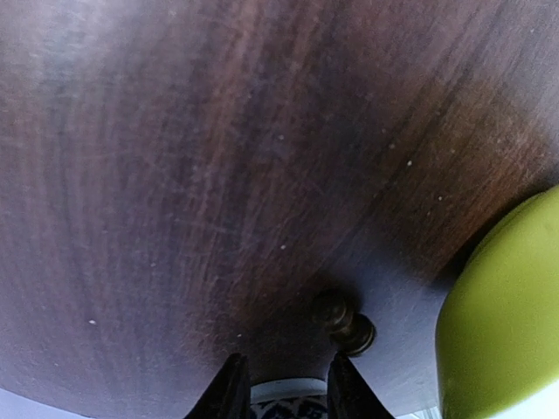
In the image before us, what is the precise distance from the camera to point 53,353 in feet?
0.348

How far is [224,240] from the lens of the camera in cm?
6.9

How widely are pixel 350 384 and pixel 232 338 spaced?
0.049 m

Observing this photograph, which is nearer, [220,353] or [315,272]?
[315,272]

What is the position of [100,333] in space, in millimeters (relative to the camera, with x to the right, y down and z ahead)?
(-71, 49, 93)

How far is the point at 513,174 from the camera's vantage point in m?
0.069

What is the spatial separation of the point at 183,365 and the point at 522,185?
5.87 inches

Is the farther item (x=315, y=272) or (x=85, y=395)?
(x=85, y=395)

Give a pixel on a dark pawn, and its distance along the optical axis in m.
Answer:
(343, 320), 0.085 m

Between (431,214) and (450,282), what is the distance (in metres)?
0.044

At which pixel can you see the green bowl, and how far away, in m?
(502, 323), 0.055 m

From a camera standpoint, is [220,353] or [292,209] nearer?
[292,209]

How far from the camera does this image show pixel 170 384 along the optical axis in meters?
0.132

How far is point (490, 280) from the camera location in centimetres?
6.3

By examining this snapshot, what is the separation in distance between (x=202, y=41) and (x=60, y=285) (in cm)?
8.4

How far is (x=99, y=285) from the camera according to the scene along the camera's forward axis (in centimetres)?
7.5

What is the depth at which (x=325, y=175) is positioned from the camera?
62 millimetres

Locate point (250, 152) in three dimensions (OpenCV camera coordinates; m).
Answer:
(-0.006, -0.010, 0.056)

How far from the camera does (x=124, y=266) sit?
0.234 feet
